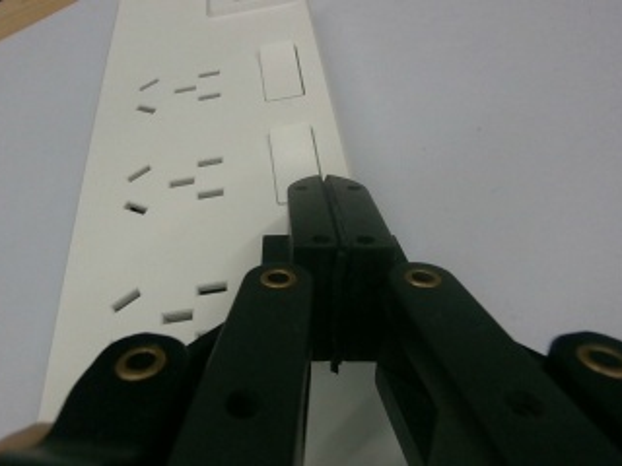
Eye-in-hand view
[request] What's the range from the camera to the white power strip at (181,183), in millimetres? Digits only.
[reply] 133
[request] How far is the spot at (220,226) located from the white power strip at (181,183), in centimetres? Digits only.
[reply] 2.3
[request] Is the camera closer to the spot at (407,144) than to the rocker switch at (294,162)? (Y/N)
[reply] N
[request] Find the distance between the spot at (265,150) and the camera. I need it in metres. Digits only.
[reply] 0.137
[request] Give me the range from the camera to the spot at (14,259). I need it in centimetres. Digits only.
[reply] 15.3
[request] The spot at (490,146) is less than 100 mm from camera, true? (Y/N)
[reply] N
